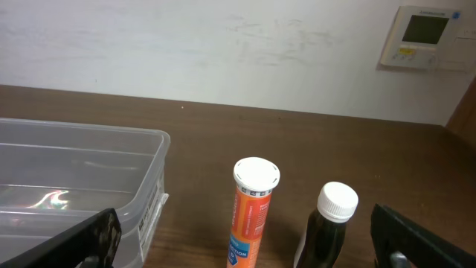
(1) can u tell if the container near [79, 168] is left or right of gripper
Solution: Left
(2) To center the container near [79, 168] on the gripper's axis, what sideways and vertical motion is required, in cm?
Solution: Left: 20.3 cm and down: 10.0 cm
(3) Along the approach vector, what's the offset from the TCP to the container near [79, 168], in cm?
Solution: 19.0 cm
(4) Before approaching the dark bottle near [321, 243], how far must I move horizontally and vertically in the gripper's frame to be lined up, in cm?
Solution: Right: 7.2 cm and down: 9.6 cm
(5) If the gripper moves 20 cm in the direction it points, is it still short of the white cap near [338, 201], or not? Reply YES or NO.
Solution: NO
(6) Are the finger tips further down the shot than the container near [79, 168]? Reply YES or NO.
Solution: YES
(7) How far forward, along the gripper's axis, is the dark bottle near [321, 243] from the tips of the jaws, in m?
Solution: 0.074 m
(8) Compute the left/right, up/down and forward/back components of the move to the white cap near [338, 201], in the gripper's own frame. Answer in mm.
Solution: Right: 79 mm, down: 55 mm and forward: 77 mm
